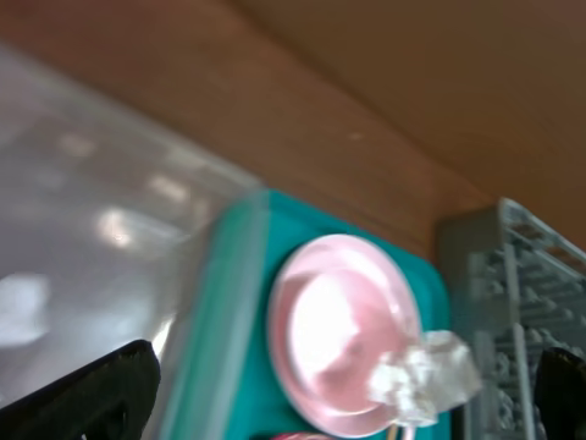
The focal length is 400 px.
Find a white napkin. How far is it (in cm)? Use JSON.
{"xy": [424, 380], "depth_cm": 33.9}
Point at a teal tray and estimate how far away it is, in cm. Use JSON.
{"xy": [261, 416], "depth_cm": 31.3}
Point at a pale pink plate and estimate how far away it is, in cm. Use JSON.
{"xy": [342, 312], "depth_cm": 38.7}
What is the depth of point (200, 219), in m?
0.330
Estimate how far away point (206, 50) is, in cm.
38.6
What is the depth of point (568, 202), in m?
0.698
